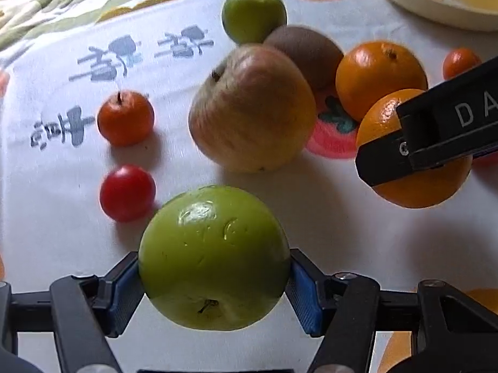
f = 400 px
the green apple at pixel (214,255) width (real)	1.9 inches.
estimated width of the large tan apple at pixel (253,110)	2.5 inches.
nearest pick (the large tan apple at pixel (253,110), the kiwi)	The large tan apple.
